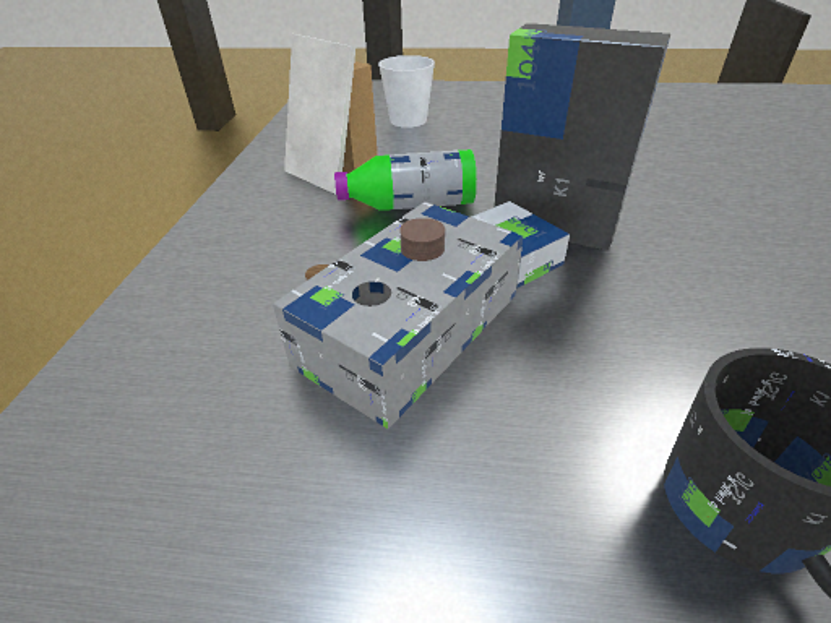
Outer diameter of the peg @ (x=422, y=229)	3.4 cm
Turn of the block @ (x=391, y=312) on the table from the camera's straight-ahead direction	38°
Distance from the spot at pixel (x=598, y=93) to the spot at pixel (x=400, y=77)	36.6 cm
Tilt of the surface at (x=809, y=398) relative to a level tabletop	88°
